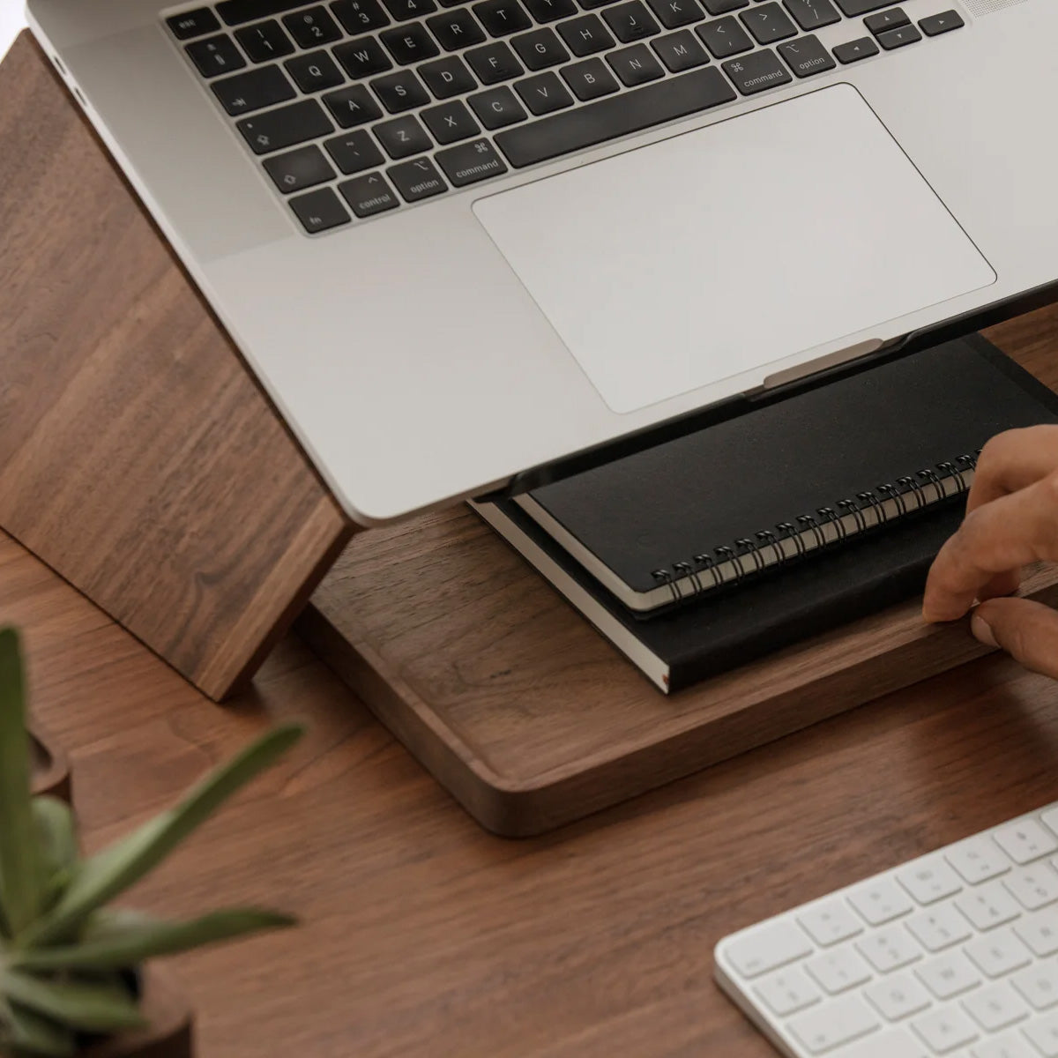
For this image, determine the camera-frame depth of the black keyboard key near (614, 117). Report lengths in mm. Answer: 913 mm
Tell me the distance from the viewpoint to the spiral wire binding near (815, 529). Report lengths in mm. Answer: 913 mm
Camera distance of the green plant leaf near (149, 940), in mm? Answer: 657 mm
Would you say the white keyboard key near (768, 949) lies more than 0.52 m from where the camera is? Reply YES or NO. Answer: YES
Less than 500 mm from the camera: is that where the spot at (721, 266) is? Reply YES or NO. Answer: NO
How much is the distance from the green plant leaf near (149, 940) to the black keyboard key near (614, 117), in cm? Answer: 38.9 cm
